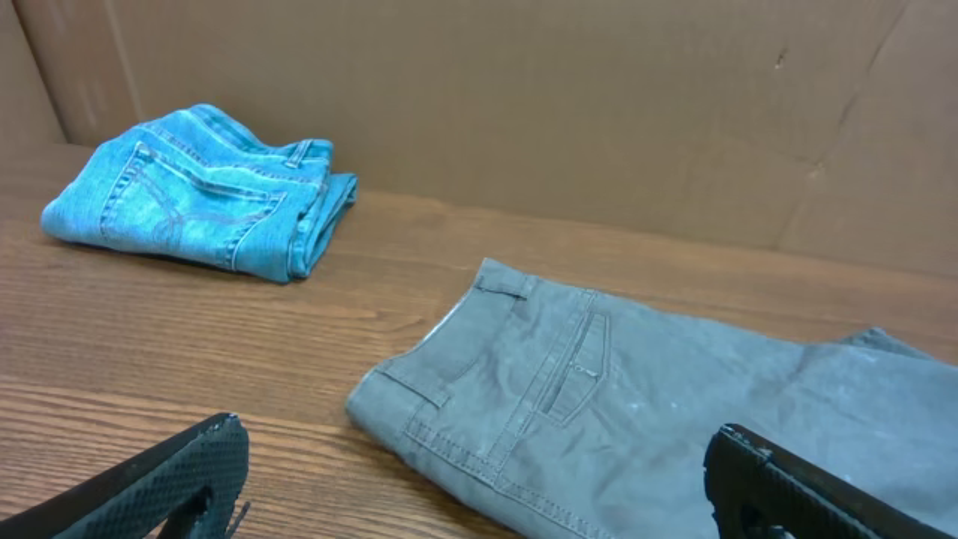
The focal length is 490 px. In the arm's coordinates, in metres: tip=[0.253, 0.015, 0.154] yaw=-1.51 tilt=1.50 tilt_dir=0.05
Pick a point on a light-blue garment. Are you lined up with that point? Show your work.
Light-blue garment: at (190, 193)
Going straight down, the gripper lands: below the picture
Error right in the picture ≈ -0.250 m
Error up in the picture ≈ 0.351 m
Picture right, in the arm's axes = (cos(yaw), sin(yaw)) = (cos(-1.51), sin(-1.51)) = (0.061, -0.998)
Picture up, in the arm's axes = (-sin(yaw), cos(yaw)) = (0.998, 0.061)
Move = error right × picture right + error up × picture up = -0.250 × (0.061, -0.998) + 0.351 × (0.998, 0.061) = (0.335, 0.271) m
New position = tip + move = (0.253, 0.015) + (0.335, 0.271) = (0.588, 0.286) m
Length of the move = √(0.335² + 0.271²) = 0.431 m
Lined up (within 0.02 m)? 0.431 ≥ 0.02, so no
